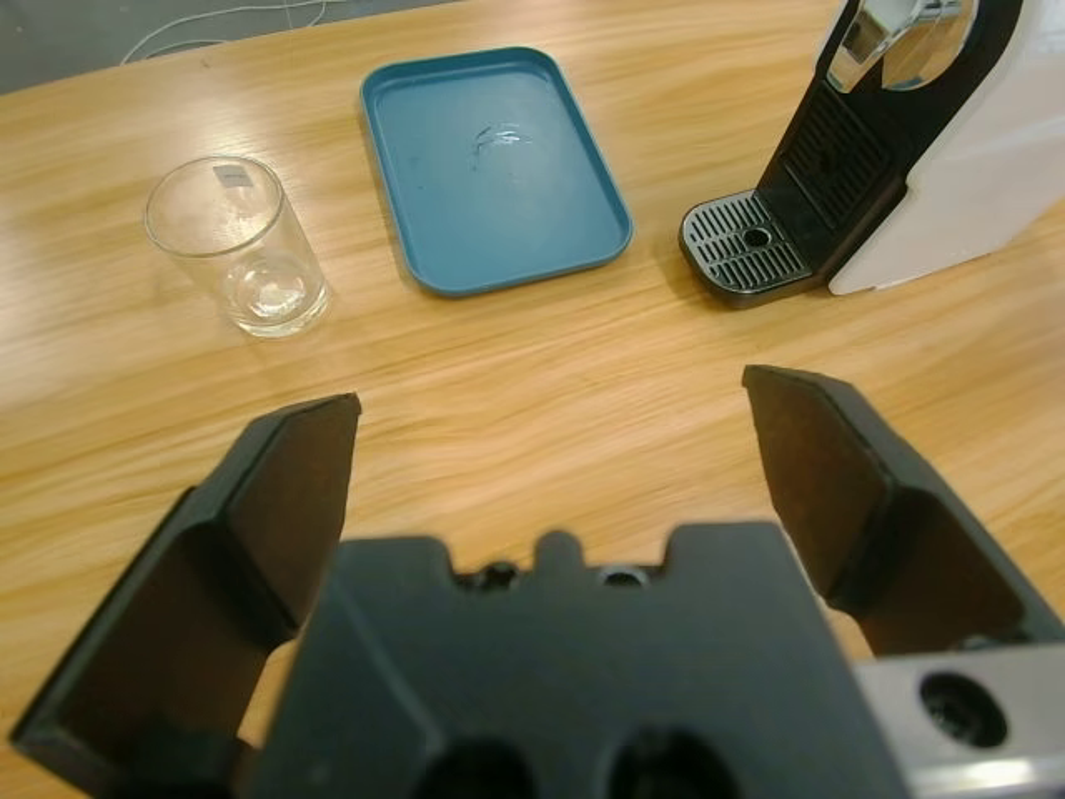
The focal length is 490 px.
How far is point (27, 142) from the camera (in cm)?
37.0
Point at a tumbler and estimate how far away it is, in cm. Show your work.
Position in the image: (238, 250)
Edges: (200, 287), (288, 201)
Apparent size = √((288 - 200)² + (287 - 201)²) = 123 px
Actual size ≈ 6.8 cm
Depth = focal length · actual size / apparent size = 490 · 6.8 / 123 = 27.1 cm
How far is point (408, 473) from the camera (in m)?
0.302
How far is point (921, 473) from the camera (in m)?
0.072
